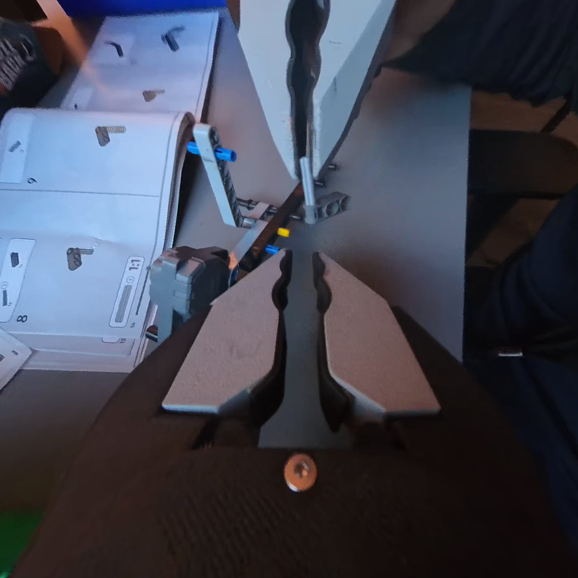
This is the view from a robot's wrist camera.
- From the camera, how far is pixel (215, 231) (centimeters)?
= 19.9
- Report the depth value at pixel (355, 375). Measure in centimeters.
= 7.1
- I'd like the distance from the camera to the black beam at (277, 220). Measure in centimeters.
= 17.6
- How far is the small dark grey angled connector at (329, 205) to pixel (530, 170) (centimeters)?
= 33.0
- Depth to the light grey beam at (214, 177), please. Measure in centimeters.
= 13.5
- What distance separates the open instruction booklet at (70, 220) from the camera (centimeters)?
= 19.3
